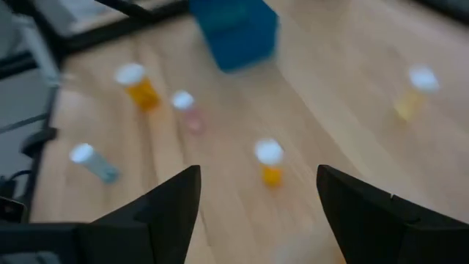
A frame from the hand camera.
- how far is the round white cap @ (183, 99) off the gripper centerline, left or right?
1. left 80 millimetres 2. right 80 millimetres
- 1. left 80 millimetres
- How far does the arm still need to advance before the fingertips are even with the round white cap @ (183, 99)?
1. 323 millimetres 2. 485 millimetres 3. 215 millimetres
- 3. 215 millimetres
